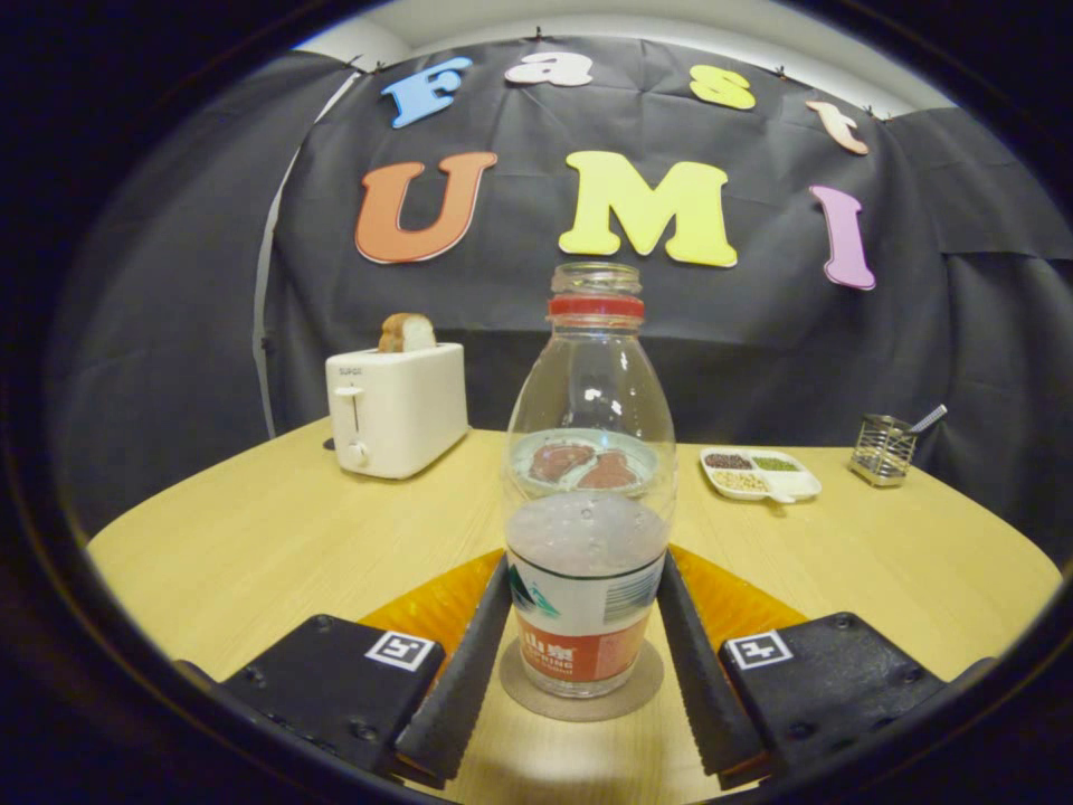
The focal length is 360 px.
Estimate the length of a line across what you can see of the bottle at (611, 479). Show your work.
Physical size ≈ 5.4 cm
Endpoints: (503, 479), (675, 479)
Apparent size = 675 - 503 = 172 px
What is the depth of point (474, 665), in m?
0.07
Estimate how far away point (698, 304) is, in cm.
63.9
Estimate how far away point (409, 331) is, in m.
0.44
